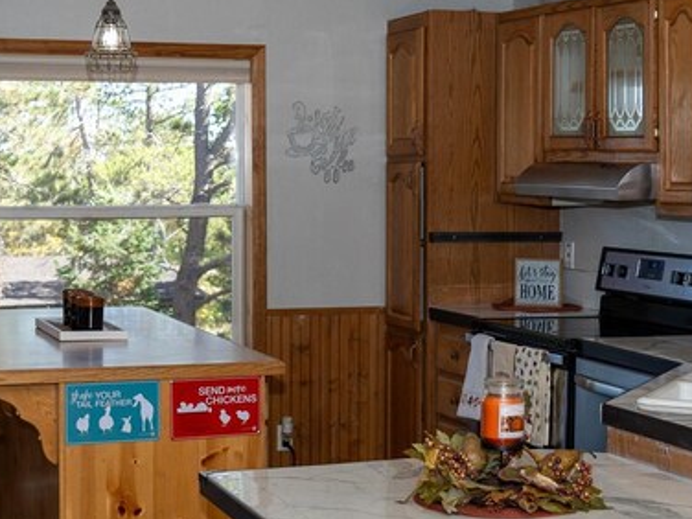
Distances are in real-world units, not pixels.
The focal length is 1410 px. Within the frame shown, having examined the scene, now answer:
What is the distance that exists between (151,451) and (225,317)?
2404 millimetres

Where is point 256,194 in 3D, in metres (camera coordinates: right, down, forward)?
(-0.39, -0.29, 6.20)

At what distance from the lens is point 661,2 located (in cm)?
474

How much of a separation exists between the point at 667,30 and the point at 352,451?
2.58m

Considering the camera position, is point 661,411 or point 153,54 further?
point 153,54

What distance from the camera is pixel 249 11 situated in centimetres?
619

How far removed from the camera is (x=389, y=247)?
636 centimetres

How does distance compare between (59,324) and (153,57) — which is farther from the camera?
(153,57)

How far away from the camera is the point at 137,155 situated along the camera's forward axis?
6.18 metres

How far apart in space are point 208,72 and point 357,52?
2.24ft

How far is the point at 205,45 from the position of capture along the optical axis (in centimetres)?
611

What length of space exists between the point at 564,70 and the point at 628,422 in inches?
99.1

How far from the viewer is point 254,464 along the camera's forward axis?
161 inches

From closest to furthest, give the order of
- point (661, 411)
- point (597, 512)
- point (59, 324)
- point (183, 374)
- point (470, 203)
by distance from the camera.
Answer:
point (597, 512) → point (661, 411) → point (183, 374) → point (59, 324) → point (470, 203)

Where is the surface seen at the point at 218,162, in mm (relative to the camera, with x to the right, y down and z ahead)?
(-573, -433, 6310)

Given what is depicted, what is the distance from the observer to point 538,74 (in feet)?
18.3

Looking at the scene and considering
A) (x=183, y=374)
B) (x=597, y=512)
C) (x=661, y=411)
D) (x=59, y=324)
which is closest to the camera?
(x=597, y=512)

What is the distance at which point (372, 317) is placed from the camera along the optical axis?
6385 mm

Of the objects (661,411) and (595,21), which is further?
(595,21)

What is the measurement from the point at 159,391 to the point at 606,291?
230cm

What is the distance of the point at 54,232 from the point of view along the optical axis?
6.07 meters

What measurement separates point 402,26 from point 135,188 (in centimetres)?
137

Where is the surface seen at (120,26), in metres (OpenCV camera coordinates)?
(-0.74, -0.76, 4.59)
